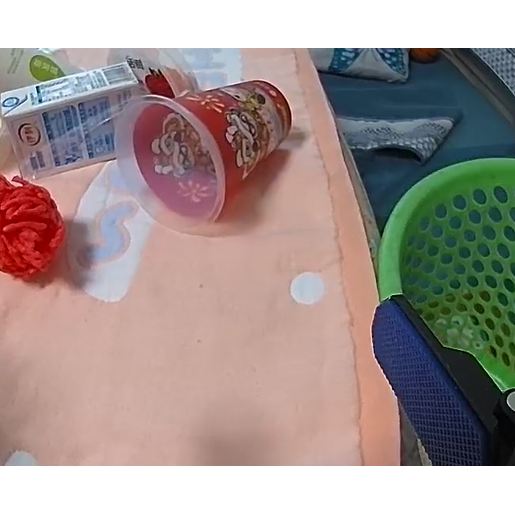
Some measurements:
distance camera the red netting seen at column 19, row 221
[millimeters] 257mm
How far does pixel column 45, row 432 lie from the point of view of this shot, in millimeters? 215mm
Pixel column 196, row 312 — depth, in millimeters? 274mm
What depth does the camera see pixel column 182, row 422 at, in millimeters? 227mm
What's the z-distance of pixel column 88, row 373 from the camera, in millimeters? 241mm
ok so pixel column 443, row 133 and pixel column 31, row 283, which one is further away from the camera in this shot Pixel column 443, row 133
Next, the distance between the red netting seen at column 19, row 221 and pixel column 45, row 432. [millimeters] 123mm
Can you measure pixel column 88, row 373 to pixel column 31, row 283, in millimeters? 79mm
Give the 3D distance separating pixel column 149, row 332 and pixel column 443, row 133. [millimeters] 835mm
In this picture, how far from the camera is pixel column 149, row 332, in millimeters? 262mm
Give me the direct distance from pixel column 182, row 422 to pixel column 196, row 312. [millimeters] 69mm
